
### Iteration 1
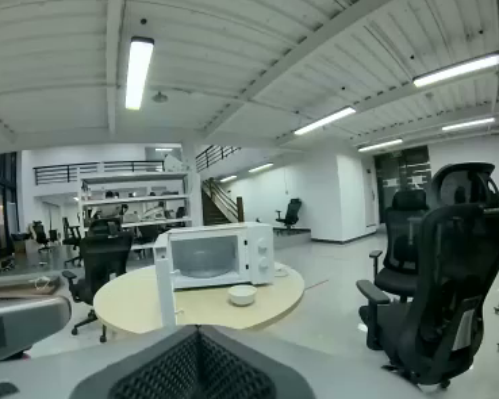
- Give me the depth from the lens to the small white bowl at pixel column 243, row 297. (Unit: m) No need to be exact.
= 0.7
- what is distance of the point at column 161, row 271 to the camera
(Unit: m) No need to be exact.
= 0.4
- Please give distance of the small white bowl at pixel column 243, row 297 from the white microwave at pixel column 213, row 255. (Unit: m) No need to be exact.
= 0.3
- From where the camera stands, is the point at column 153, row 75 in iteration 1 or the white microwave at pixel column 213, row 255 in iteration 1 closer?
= white microwave at pixel column 213, row 255 in iteration 1

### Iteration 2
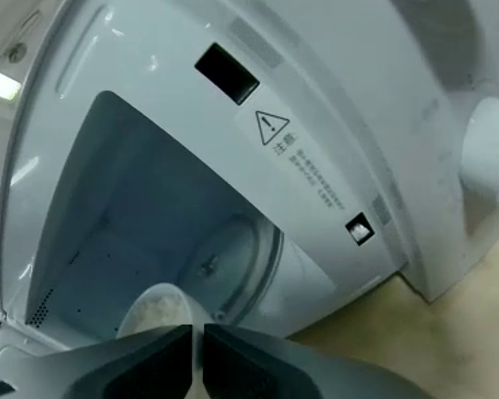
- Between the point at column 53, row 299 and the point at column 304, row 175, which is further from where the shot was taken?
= point at column 53, row 299
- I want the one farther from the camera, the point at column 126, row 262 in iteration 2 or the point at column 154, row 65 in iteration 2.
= point at column 126, row 262 in iteration 2
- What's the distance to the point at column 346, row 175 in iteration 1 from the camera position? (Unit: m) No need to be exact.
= 5.5
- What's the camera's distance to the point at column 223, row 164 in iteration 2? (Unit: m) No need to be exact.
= 0.1
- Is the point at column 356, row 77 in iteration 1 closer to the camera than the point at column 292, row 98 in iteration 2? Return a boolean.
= False
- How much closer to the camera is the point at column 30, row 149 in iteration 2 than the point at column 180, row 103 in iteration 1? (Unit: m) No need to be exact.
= 3.1
